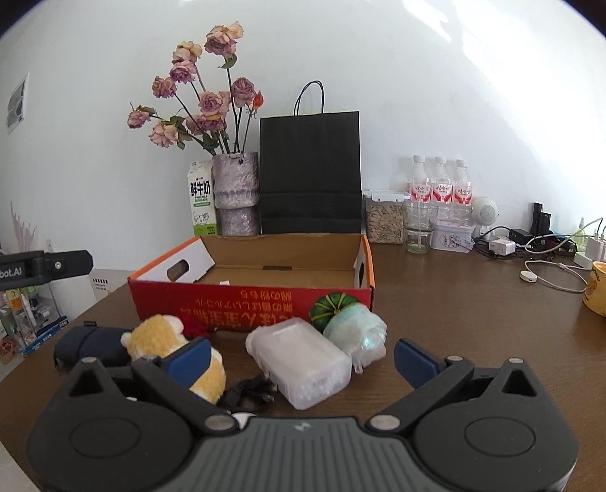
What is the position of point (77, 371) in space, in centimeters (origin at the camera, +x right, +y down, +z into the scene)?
(-7.2, 3.1, 6.4)

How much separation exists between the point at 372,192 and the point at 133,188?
0.850 m

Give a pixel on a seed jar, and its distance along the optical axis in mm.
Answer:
(384, 219), 665 mm

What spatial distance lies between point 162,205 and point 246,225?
1.256 ft

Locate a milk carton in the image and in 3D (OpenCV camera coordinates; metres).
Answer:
[200, 200], at (-0.297, -0.209, 0.750)

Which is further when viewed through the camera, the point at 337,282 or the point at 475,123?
the point at 475,123

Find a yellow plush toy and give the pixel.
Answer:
(169, 340)

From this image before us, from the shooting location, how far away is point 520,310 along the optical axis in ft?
1.159

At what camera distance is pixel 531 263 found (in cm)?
52.8

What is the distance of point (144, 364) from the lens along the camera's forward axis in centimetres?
7.8

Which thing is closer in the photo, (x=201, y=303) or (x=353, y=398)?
(x=353, y=398)

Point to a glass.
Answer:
(419, 227)

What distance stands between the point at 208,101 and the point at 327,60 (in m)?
0.364

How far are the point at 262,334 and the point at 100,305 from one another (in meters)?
0.373

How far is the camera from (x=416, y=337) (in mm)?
324

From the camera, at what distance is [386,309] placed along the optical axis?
0.395m

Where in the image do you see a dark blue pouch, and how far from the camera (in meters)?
(86, 344), 0.262 meters

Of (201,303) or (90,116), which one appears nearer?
(201,303)

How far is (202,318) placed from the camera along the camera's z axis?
345 mm

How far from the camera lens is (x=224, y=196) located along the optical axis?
71.2cm

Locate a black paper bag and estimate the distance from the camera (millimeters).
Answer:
[308, 174], 662 millimeters

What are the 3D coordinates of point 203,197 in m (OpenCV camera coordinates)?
(-0.286, -0.216, 0.749)

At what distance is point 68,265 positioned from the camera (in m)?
0.147
